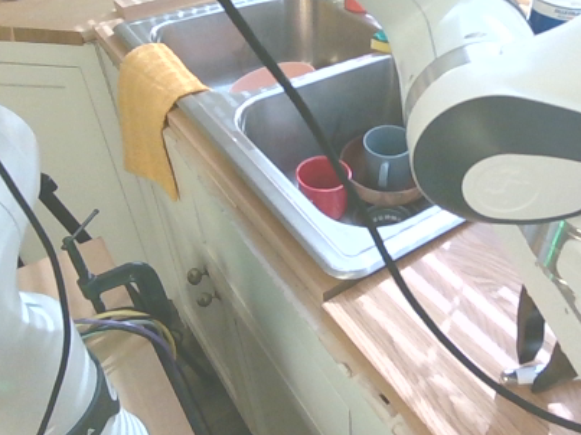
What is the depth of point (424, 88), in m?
0.316
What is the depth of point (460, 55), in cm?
31.2
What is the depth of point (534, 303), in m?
0.464
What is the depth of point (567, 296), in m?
0.404
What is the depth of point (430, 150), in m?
0.295
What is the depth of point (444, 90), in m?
0.297
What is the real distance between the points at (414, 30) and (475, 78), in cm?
9.3
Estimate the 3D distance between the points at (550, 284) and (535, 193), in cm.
15.6
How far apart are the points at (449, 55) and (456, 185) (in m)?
0.075
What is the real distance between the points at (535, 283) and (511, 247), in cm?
4.2
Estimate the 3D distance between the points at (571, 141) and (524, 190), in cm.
3.5
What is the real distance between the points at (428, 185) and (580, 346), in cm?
18.2
